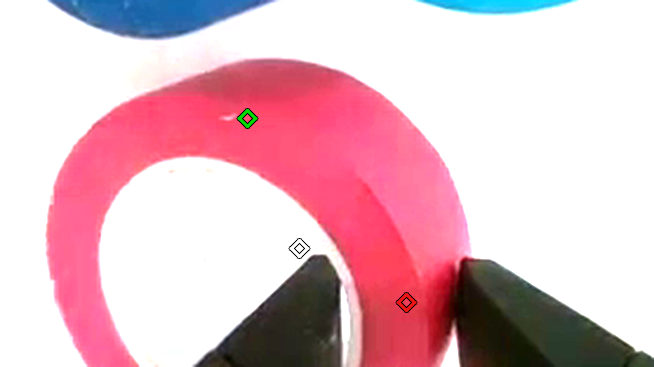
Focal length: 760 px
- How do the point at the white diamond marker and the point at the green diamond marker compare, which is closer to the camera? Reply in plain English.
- The closer one is the point at the green diamond marker.
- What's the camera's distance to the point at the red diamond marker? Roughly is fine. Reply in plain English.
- 10cm from the camera.
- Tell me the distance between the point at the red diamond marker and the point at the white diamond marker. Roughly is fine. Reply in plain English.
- About 7cm apart.
